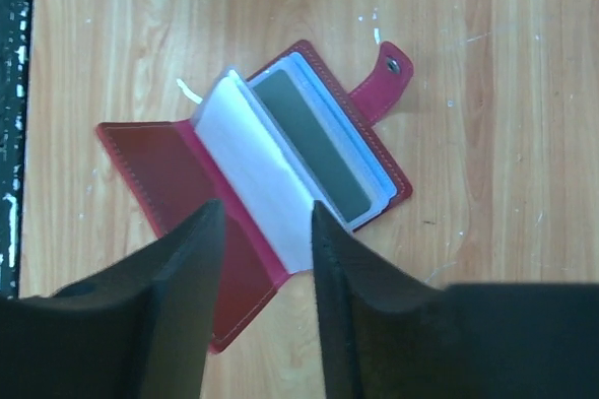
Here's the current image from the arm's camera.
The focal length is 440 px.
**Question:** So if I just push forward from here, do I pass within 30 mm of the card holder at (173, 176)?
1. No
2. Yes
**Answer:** 1. No

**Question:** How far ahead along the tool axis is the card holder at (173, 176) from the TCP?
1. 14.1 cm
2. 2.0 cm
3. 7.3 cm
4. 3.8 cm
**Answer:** 4. 3.8 cm

